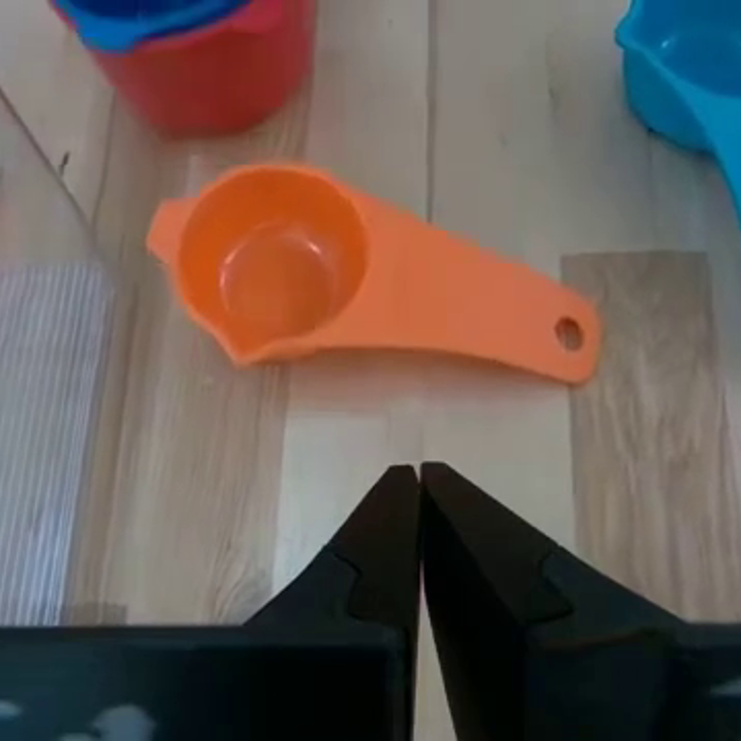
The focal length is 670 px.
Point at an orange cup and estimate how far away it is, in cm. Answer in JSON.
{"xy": [309, 268], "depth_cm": 21.7}
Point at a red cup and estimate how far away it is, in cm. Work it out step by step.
Location: (208, 79)
Edges: (131, 103), (313, 43)
Apparent size = √((313 − 131)² + (103 − 43)²) = 192 px
Actual size ≈ 6.4 cm
Depth = focal length × actual size / apparent size = 670 × 6.4 / 192 = 22.3 cm
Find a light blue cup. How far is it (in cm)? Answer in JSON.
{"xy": [739, 64], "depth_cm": 22.1}
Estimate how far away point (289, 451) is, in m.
0.20
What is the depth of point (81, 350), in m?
0.22
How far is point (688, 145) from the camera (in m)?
0.21
